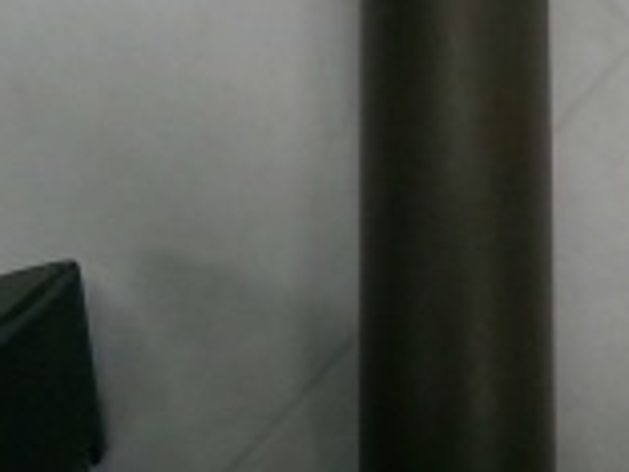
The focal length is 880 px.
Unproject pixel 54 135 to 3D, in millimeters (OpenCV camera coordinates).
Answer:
(-28, -11, 103)

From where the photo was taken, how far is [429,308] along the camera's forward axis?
2.86 inches

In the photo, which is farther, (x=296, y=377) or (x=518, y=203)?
(x=296, y=377)

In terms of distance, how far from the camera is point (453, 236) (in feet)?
0.238

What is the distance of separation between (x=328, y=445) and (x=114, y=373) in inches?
0.99

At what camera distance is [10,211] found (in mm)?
103

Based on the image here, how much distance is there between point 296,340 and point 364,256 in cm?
2.3

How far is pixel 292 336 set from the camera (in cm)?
9.8

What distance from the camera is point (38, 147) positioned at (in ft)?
0.338

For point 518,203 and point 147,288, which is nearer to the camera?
point 518,203

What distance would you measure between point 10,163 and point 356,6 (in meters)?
0.042

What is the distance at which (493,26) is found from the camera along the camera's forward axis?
0.266 feet

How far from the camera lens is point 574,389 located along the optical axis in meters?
0.093

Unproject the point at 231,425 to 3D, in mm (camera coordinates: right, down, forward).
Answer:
(-9, 21, 99)

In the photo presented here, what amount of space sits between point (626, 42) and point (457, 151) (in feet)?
0.106

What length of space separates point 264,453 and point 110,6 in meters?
0.052

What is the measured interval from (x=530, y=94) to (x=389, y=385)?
1.11 inches

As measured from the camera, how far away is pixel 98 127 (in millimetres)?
102

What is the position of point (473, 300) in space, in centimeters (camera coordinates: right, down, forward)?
(1.3, 0.5, 7.2)

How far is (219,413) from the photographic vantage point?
99 millimetres
